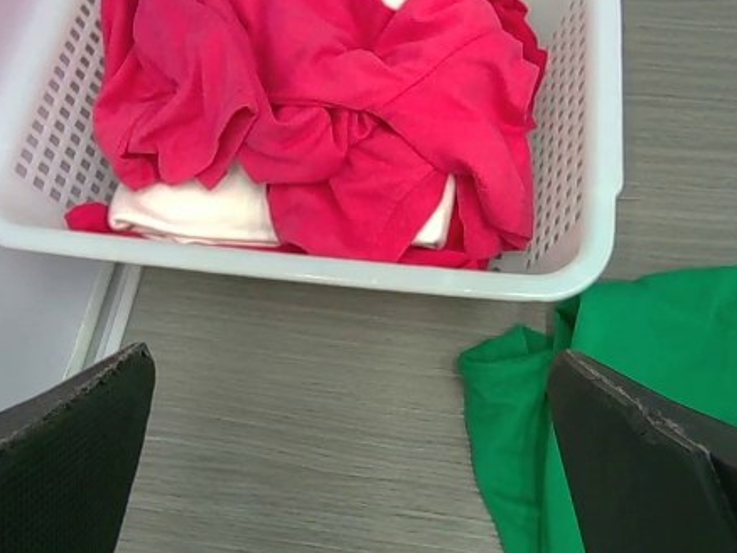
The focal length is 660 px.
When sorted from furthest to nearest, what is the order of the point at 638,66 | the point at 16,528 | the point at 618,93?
1. the point at 638,66
2. the point at 618,93
3. the point at 16,528

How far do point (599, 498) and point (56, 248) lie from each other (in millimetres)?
323

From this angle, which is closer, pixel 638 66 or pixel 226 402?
pixel 226 402

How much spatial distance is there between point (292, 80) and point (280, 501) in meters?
0.243

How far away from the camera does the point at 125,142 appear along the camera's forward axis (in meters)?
0.419

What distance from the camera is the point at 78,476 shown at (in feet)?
0.354

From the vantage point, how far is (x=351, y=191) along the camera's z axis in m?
0.381

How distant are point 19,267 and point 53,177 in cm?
6.1

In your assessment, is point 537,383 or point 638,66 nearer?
point 537,383

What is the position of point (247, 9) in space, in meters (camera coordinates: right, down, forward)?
(-0.074, -0.164, 0.404)

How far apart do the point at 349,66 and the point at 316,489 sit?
0.801 ft

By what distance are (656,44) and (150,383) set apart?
1.538 feet

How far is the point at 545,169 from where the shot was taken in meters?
0.407

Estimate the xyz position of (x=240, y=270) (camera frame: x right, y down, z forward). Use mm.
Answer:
(-65, -3, 338)

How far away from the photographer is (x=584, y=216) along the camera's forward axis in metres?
0.330

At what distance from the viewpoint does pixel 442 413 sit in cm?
39.7

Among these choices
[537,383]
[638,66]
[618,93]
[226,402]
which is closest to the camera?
[618,93]

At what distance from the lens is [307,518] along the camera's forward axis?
0.383 metres

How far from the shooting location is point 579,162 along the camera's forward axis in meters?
0.357

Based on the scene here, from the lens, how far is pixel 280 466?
1.298 ft

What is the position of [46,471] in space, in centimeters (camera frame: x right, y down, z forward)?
(-4.7, 2.9, 9.7)

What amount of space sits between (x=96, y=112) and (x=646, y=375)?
1.236 ft

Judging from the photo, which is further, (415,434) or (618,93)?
(415,434)
